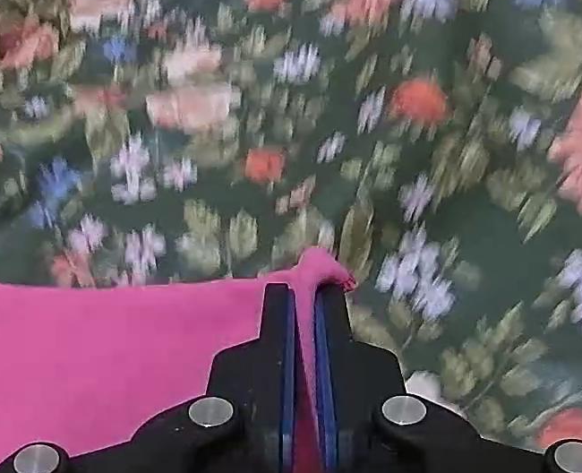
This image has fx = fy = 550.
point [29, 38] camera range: 0.362 m
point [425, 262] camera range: 0.184 m
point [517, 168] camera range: 0.204 m
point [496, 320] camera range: 0.171 m
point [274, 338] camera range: 0.102 m
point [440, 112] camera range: 0.205 m
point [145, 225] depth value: 0.184 m
